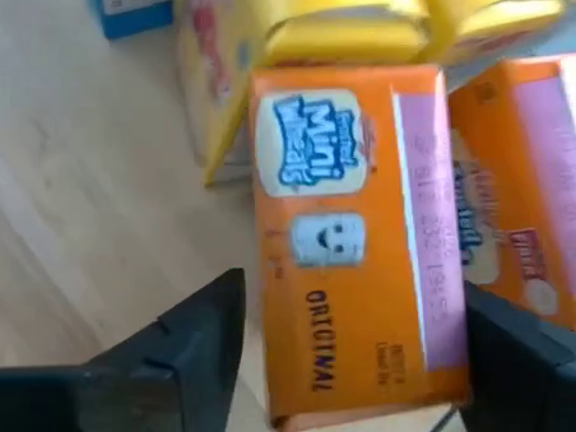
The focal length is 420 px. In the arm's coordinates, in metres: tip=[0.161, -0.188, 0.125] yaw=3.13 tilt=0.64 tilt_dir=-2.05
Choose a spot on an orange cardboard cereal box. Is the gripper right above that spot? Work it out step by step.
Orange cardboard cereal box: at (353, 227)
Where the gripper would land: (344, 285)
Offset right in the picture: about -0.011 m (measured parallel to the ground, though from here the point appears right of the landing spot)
Offset up in the picture: about 0.010 m
Picture right, in the arm's axes = (cos(yaw), sin(yaw)) = (cos(3.13), sin(3.13)) = (-1.000, 0.012)
Picture up, in the arm's axes = (-sin(yaw), cos(yaw)) = (-0.012, -1.000)
Move = offset right * picture right + offset up * picture up = -0.011 * (-1.000, 0.012) + 0.010 * (-0.012, -1.000) = (0.011, -0.010) m
Goal = tip + move = (0.161, -0.188) + (0.011, -0.010) = (0.172, -0.198) m
Length of the move = sqrt(0.011^2 + (-0.010)^2) = 0.015 m
Lined up (within 0.02 m)? 0.015 < 0.02, so yes
